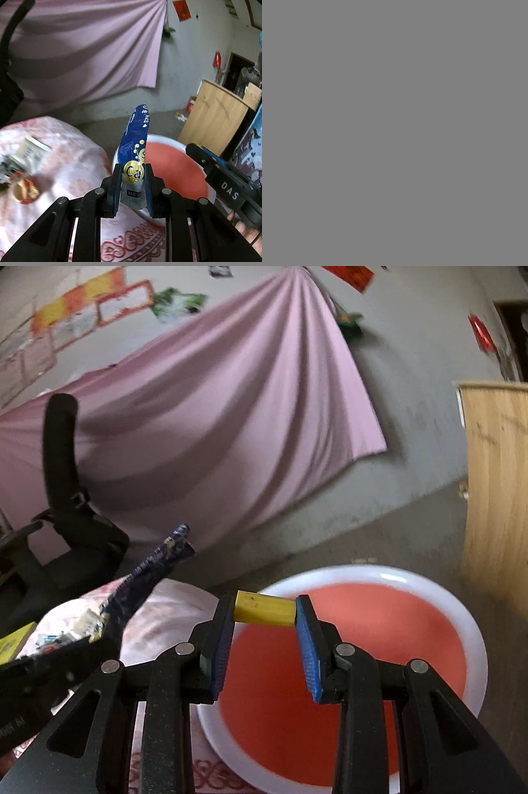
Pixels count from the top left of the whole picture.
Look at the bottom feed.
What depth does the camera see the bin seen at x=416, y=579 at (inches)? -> 9.8 inches
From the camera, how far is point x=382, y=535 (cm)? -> 119.7 centimeters
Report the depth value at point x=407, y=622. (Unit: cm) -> 25.0 centimeters
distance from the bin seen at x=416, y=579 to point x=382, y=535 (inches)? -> 41.0 inches
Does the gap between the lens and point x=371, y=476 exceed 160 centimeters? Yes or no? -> No
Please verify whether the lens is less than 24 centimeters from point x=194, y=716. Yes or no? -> Yes
